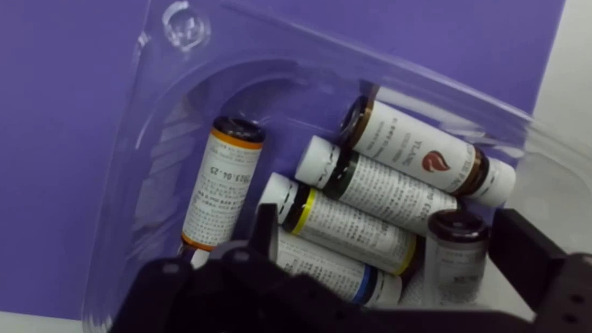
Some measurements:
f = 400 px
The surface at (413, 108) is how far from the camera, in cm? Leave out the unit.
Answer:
17.8
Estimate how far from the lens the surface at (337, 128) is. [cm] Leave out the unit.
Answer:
18.8
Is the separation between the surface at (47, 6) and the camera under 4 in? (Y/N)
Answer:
N.
